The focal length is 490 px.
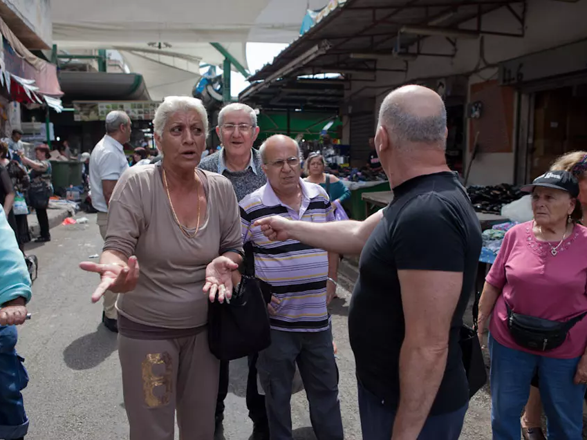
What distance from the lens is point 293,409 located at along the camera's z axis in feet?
11.8

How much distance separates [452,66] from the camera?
912 centimetres

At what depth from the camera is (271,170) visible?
114 inches

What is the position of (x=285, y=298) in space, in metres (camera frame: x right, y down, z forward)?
(-0.04, 0.44, 2.76)

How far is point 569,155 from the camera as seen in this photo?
3085 mm

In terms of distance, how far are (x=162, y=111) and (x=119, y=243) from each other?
2.24 feet

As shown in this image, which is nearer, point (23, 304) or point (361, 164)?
point (23, 304)

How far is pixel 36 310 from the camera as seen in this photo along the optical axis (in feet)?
18.6

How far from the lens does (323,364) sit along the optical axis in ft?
9.27

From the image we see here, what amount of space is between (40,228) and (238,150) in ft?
26.4

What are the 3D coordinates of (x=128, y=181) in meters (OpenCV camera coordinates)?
(-0.74, -0.17, 2.15)

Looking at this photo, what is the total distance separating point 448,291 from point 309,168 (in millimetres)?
5286

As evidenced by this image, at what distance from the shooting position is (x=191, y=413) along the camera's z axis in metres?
2.30

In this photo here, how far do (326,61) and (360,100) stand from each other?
109 inches

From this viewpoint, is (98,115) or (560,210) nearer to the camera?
(560,210)

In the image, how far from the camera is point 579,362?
2610mm

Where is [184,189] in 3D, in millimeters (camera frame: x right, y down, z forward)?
(-522, -146, 2321)

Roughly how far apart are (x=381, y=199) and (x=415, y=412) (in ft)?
20.2

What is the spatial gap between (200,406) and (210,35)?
19.5 meters

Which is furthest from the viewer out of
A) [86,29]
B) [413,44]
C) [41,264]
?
[86,29]

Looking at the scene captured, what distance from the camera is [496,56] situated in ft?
26.1

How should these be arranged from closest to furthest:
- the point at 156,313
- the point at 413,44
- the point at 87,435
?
1. the point at 156,313
2. the point at 87,435
3. the point at 413,44

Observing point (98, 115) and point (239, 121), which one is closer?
point (239, 121)
